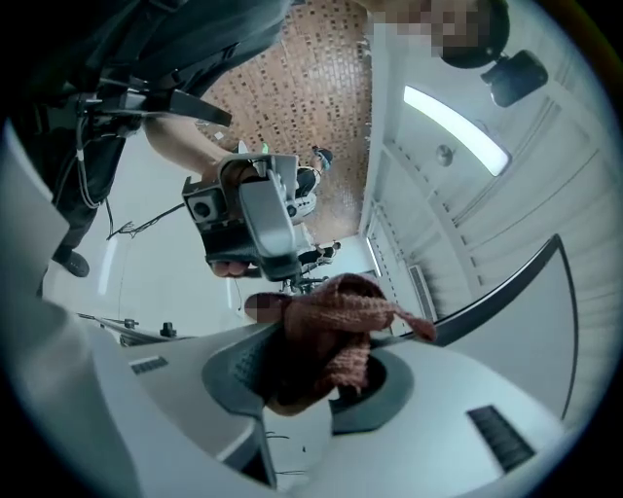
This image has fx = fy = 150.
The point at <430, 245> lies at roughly 1.9 meters from the camera.
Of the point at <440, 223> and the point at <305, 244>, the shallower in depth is the point at <440, 223>.
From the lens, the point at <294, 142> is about 1.8 meters away.
